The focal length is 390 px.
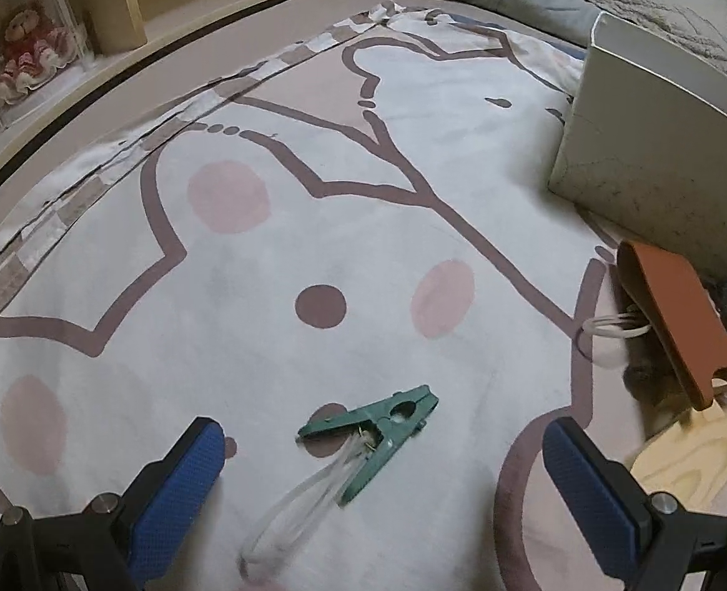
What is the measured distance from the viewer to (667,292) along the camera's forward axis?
146 millimetres

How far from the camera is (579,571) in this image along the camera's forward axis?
4.01 inches

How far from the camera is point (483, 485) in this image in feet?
0.410

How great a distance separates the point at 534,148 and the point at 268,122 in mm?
202

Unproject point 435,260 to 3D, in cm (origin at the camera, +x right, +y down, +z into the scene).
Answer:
(3.5, -1.8, 18.9)

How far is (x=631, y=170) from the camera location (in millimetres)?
192

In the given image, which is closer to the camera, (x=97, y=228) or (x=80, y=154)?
(x=97, y=228)

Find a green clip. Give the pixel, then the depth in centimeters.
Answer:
(378, 433), 12.9 centimeters

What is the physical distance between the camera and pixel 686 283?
149mm

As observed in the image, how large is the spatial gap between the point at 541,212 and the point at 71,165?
0.323 m

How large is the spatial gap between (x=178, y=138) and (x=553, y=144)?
11.29 inches

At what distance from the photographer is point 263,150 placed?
0.226m

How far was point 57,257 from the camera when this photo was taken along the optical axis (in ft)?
0.553

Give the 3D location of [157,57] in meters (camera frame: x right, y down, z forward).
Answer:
(-0.285, -0.327, 0.396)

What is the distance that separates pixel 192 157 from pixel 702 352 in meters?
0.300

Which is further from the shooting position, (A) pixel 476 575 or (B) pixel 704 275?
(B) pixel 704 275

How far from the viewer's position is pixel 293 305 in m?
0.166

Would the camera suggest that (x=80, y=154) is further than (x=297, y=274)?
Yes
